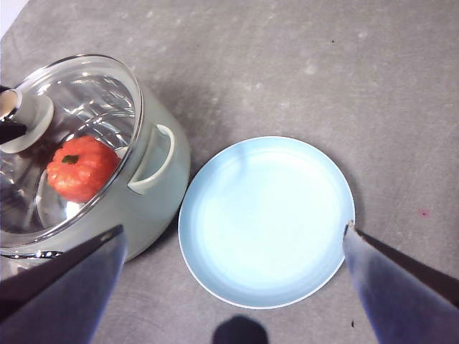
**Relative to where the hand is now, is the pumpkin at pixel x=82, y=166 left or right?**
left

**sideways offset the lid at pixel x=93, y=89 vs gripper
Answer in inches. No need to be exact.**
left by 7 inches

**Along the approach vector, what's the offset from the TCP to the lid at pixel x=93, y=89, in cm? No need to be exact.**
roughly 31 centimetres

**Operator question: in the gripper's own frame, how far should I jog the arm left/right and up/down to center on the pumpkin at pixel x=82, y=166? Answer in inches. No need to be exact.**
left by 7 inches, then down by 2 inches

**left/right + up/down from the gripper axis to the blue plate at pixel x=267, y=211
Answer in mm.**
right by 39 millimetres, then down by 111 millimetres

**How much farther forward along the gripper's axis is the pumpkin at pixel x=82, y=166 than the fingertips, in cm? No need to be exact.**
roughly 23 centimetres

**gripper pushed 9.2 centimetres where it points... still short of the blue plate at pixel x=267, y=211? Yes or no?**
yes

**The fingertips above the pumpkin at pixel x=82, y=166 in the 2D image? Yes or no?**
no

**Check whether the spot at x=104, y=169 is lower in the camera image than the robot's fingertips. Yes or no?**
no

